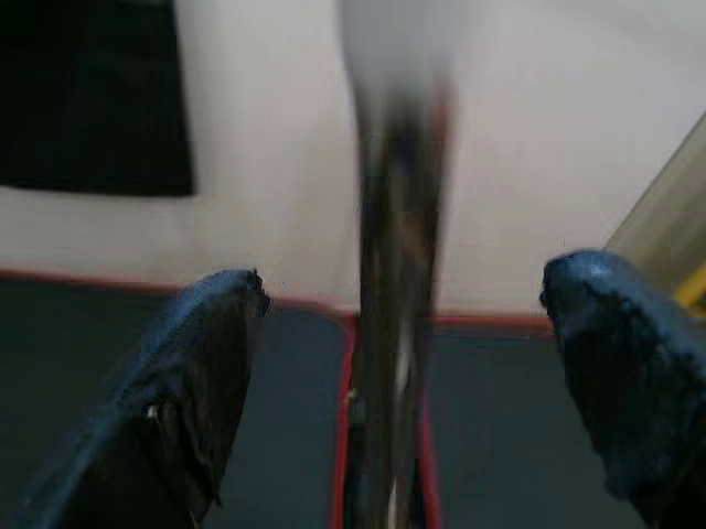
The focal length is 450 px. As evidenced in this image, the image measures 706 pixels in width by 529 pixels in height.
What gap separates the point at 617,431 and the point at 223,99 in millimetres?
516

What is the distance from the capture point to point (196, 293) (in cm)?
8.3

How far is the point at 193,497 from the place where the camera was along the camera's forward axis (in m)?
0.070

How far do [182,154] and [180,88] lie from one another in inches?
2.93

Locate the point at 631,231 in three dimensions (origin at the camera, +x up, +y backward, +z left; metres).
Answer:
(0.045, -0.722, -0.450)

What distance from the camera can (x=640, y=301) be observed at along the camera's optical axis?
7.2 centimetres

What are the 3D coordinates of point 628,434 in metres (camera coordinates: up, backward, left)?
(-0.028, -0.072, -0.044)

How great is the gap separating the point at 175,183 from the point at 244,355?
49.4 centimetres

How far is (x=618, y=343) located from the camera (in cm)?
7.3

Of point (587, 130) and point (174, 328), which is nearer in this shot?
point (174, 328)

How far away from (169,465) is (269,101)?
0.499 meters

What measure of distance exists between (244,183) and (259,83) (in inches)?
5.41

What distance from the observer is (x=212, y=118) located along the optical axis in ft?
1.701

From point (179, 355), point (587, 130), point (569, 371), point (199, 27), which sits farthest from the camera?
point (587, 130)

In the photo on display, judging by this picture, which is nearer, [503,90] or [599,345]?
[599,345]

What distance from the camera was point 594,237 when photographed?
0.720 meters

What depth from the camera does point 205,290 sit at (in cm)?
8.2

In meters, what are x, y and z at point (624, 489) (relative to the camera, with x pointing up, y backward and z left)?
(-0.037, -0.071, -0.043)

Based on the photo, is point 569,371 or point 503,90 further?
point 503,90

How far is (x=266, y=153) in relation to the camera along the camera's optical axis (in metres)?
0.557

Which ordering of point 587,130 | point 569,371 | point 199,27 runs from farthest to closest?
1. point 587,130
2. point 199,27
3. point 569,371

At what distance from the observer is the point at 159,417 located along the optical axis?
61mm

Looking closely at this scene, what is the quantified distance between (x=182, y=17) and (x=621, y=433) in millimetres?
508
